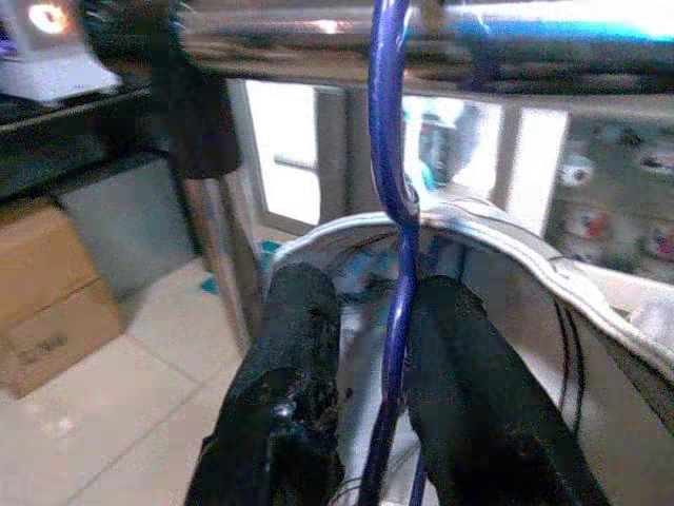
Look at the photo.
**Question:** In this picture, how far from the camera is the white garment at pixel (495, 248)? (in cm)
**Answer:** 9.4

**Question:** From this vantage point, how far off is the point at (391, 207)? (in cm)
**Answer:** 7.0

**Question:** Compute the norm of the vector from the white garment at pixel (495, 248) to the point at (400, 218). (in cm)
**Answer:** 3.3

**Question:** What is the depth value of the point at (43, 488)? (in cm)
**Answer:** 89.4

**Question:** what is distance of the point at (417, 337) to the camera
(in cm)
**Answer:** 7.6

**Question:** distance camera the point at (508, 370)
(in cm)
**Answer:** 6.3

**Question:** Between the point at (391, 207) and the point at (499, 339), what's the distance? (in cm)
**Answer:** 2.8

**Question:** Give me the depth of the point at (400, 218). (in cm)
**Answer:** 7.2

